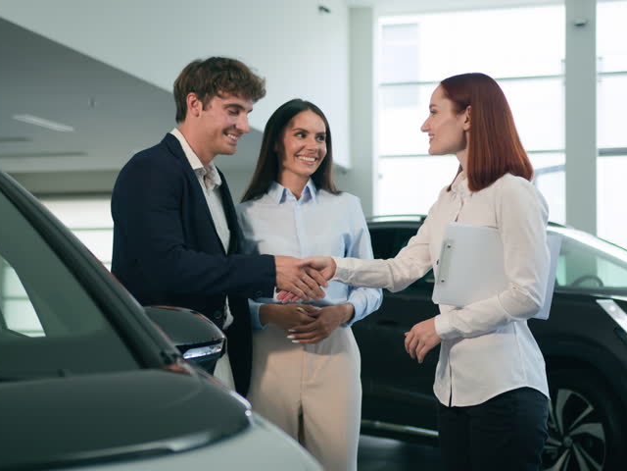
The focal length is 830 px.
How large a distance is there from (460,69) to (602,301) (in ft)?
32.8

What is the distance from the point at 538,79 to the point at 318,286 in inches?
445

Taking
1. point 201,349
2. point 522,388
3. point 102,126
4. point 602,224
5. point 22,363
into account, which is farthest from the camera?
point 602,224

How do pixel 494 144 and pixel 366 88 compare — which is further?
pixel 366 88

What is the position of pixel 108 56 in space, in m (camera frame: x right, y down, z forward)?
(-1.35, -1.18, 5.40)

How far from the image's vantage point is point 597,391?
3.58m

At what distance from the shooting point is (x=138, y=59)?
5.80 m

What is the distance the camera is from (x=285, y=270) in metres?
1.85

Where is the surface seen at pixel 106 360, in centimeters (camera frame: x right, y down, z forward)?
(-22, 13, 88)

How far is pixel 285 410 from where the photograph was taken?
2.17m

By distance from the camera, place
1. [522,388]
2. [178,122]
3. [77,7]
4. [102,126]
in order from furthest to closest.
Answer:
[102,126] > [77,7] > [178,122] > [522,388]

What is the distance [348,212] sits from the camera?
7.87 feet

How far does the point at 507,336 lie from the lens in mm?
1775

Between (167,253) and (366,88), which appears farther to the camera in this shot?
(366,88)

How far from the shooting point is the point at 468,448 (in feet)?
5.88

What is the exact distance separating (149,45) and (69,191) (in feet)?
26.2

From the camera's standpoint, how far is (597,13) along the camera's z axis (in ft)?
39.5

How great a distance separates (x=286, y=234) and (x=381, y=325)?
1.94 meters

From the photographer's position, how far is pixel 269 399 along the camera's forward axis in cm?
216

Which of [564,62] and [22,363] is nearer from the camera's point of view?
[22,363]

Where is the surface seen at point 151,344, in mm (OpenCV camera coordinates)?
(-184, 124, 934)

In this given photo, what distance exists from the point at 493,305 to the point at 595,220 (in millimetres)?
10462

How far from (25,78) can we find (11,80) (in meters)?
0.18
